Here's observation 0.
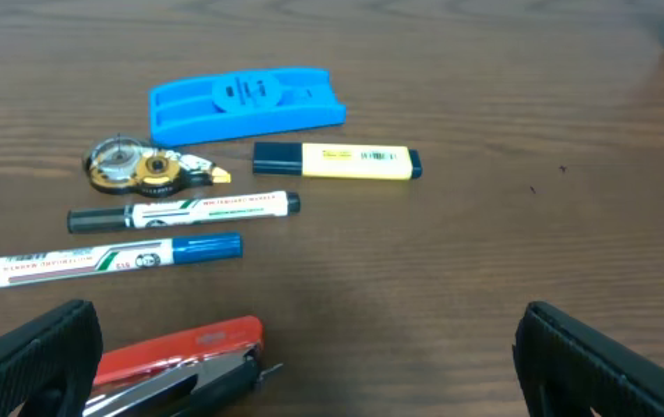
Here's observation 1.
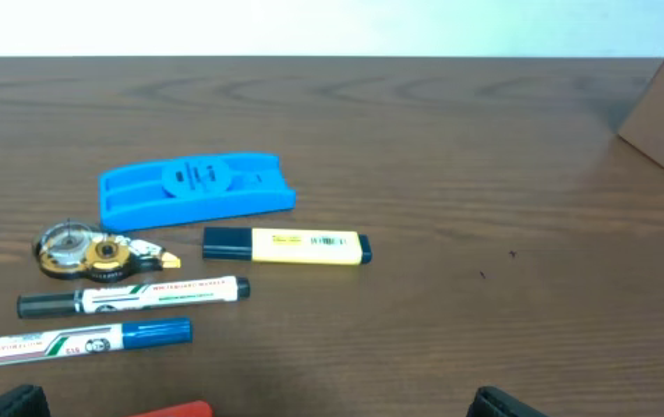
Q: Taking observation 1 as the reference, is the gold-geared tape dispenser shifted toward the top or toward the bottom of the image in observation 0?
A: Toward the top
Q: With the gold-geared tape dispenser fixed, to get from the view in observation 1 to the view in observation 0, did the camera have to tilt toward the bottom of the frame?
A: Yes
